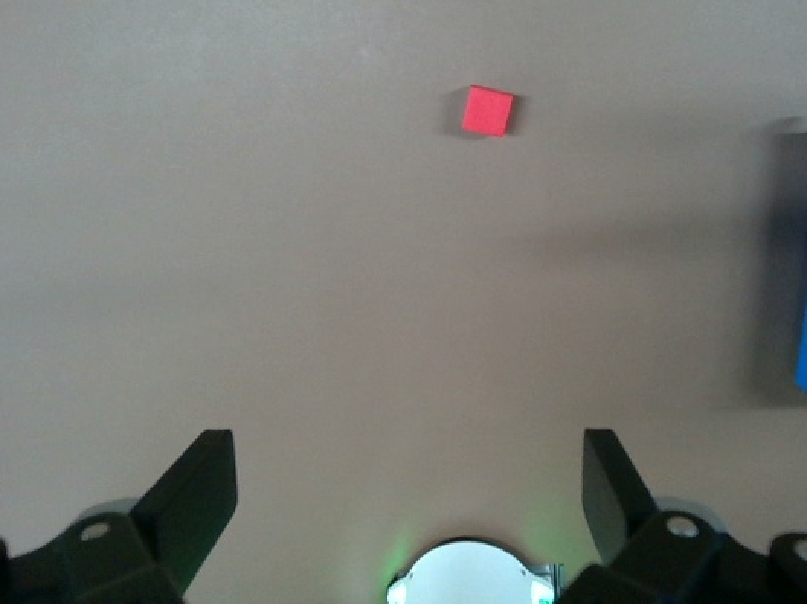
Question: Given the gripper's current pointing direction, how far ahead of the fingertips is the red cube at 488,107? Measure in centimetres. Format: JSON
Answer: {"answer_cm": 33.6}

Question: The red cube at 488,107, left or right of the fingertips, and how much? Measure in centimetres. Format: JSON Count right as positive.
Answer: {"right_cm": 4.4}

